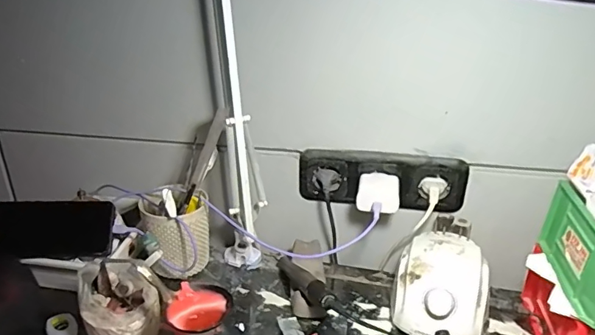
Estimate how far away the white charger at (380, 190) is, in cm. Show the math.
Edge pixels: (355, 198), (399, 198)
True size ≈ 5.9 cm
Size in pixels = 399 - 355 = 44 px
Focal length ≈ 480 px
Depth = focal length * true size / size in pixels = 480 * 5.9 / 44 = 64.4 cm
